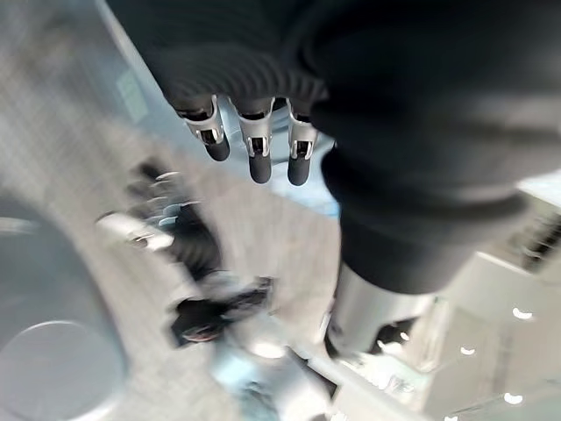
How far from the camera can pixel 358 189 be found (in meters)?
0.10

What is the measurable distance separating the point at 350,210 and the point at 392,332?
0.12 meters

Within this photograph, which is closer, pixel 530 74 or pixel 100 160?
pixel 530 74

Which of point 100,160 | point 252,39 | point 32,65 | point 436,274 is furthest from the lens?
point 100,160

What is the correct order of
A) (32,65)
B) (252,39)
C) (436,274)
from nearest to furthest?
(252,39), (436,274), (32,65)

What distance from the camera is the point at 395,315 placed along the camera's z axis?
17.2 centimetres

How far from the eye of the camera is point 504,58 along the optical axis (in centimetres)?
7.0

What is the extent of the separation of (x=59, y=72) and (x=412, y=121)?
0.77m

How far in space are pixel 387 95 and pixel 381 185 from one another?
3.4 centimetres

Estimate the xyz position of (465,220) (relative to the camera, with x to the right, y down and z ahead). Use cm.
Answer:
(7.1, -0.2, 10.9)

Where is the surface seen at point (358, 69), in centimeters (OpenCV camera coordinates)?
(2.3, -5.0, 8.8)

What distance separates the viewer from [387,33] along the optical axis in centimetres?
7.7

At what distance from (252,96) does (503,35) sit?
0.09 metres

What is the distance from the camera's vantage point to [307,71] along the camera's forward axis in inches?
4.03

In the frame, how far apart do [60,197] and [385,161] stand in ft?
2.73

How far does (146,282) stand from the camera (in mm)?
1038

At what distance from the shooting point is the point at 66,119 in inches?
24.46

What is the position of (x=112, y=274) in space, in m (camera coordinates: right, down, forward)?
(-0.567, 0.161, 0.896)

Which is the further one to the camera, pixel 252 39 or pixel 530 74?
pixel 252 39

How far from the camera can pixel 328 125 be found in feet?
0.34

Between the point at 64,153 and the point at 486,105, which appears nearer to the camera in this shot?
the point at 486,105

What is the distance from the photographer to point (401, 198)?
0.11 m
